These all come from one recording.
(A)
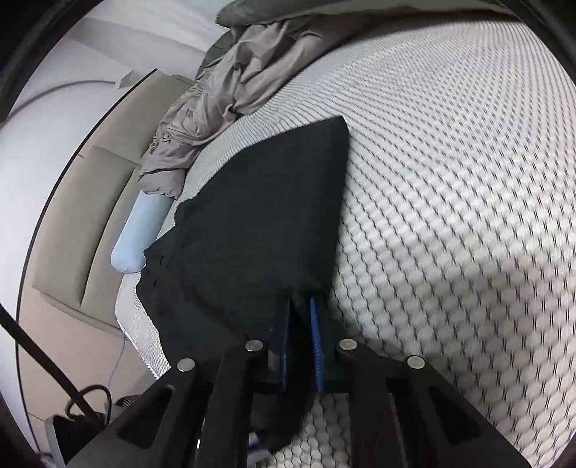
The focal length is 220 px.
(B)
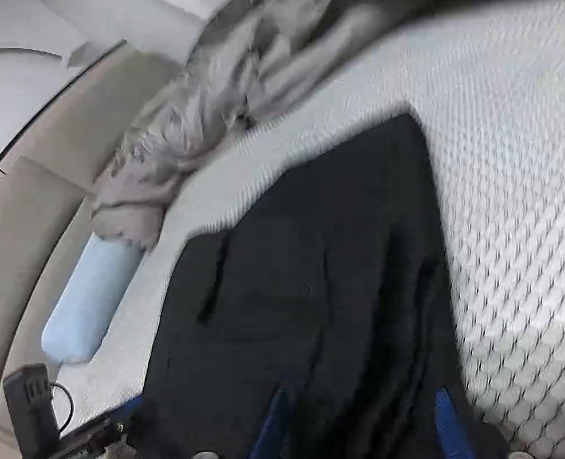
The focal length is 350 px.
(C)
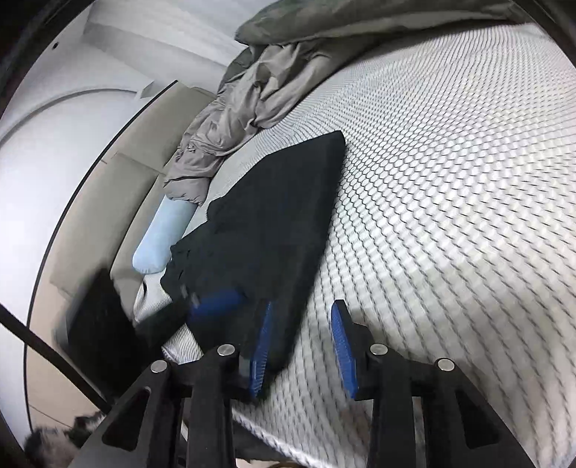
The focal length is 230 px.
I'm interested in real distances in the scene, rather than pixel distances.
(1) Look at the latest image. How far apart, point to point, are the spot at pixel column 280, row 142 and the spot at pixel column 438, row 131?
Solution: 41.9 cm
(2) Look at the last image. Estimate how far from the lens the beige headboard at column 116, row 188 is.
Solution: 115.5 cm
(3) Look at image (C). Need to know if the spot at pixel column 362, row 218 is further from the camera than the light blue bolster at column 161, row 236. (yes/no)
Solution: no
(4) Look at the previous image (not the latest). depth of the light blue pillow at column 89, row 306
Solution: 78.2 cm
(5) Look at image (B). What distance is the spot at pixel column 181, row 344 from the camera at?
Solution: 27.1 cm
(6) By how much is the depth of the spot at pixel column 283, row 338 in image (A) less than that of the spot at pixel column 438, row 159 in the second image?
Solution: 14.4 cm
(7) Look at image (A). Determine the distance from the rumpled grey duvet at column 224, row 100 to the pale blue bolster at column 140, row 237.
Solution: 61.5 cm
